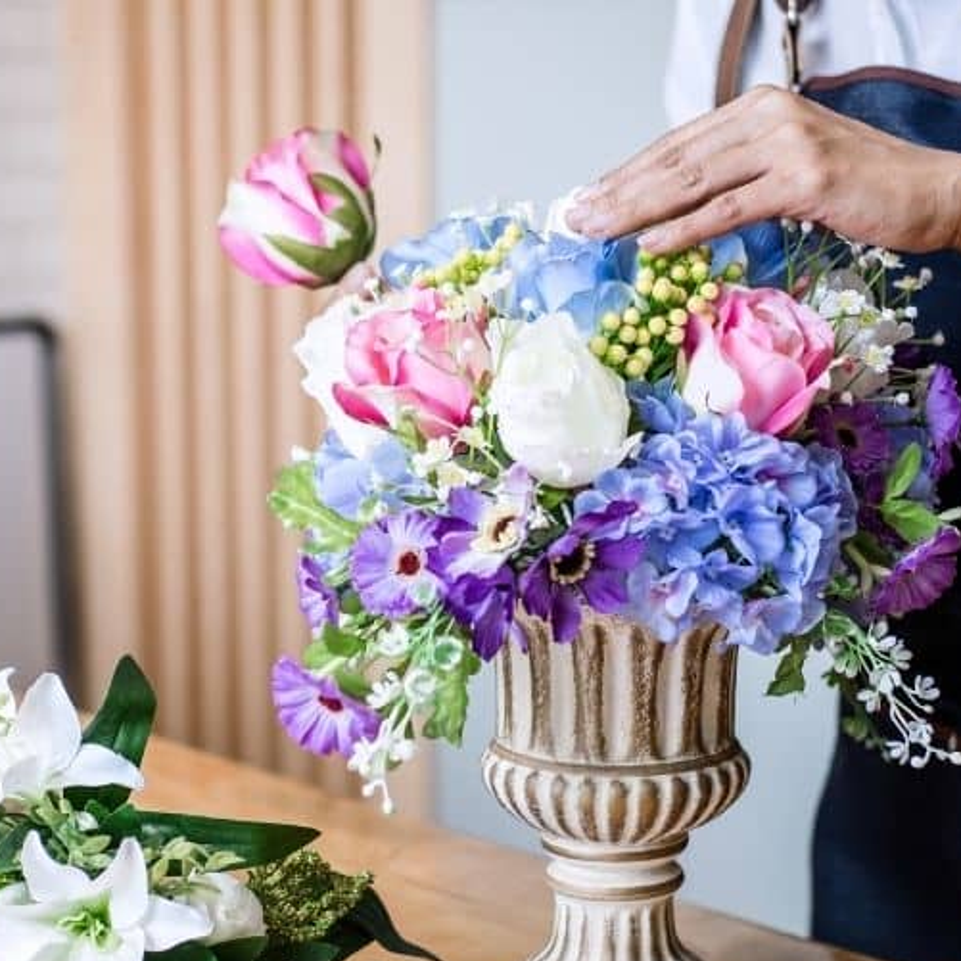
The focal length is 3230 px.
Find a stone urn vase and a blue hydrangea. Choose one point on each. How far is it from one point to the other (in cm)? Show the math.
Stone urn vase: at (614, 837), depth ≈ 140.2 cm
Blue hydrangea: at (727, 524), depth ≈ 129.1 cm
Difference in the image plane ≈ 14.0 cm
Depth difference = 140.2 − 129.1 = 11.1 cm
Total distance = √(difference in the image plane² + depth difference²) = √(14.0² + 11.1²) = 17.9 cm
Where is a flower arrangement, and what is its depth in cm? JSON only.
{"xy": [614, 470], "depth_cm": 129.0}
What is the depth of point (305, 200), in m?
1.468
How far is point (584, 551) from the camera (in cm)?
130.2
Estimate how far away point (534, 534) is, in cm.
130.2
